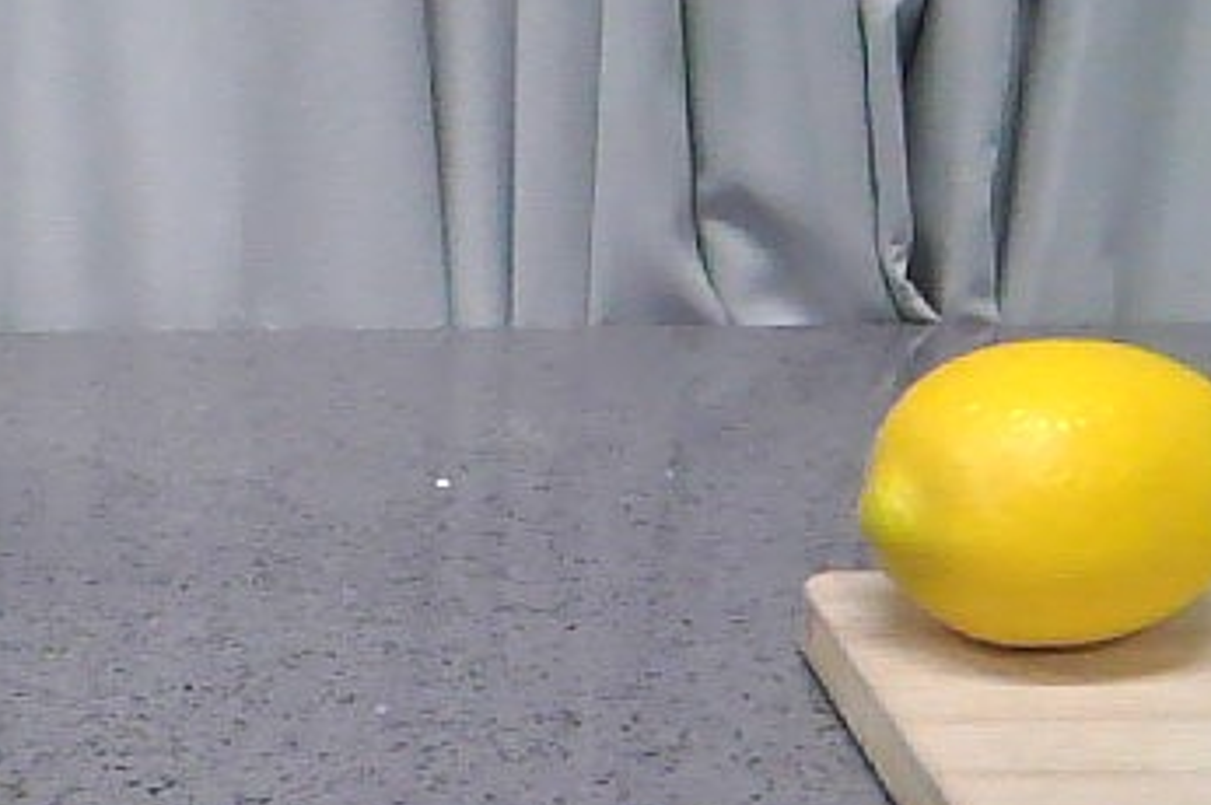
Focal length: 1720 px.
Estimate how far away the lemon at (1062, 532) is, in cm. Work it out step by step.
Actual size ≈ 6.5 cm
Edge pixels: (1062, 341), (1062, 649)
Size in pixels = 649 − 341 = 308 px
Depth = focal length × actual size ÷ size in pixels = 1720 × 6.5 ÷ 308 = 36.3 cm
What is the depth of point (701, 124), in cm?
71.8
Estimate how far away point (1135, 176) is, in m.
0.738
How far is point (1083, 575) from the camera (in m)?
0.342
